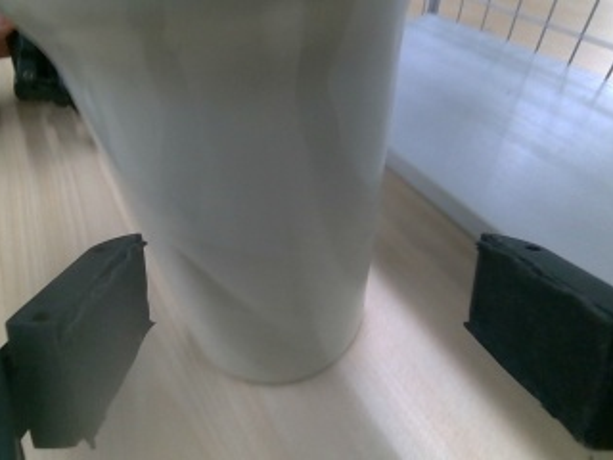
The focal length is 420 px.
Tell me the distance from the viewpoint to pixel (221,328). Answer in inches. about 5.4 inches
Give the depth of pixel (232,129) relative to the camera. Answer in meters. about 0.082 meters
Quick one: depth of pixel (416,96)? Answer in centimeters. about 27.9 centimeters
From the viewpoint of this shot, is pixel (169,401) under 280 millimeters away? yes
